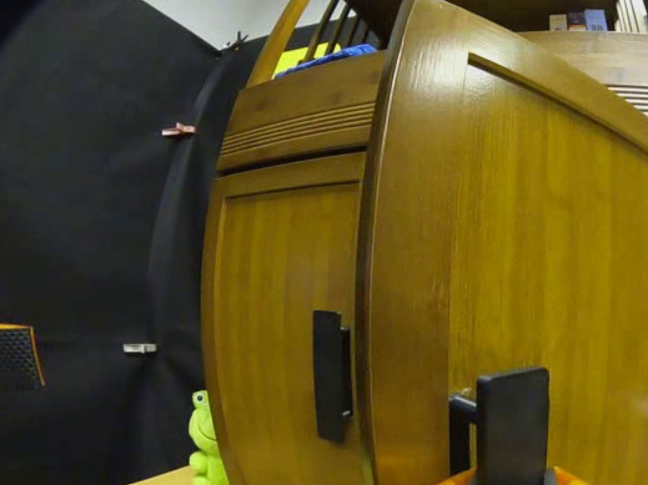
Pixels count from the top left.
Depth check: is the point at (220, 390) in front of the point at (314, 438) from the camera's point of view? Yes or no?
No.
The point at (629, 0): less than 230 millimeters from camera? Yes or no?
No.
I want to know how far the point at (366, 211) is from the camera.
~133 millimeters.
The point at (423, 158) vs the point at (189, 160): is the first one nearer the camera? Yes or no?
Yes.
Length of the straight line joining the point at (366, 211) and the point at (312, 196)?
~318 millimeters.
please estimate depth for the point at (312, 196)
~447 millimeters.
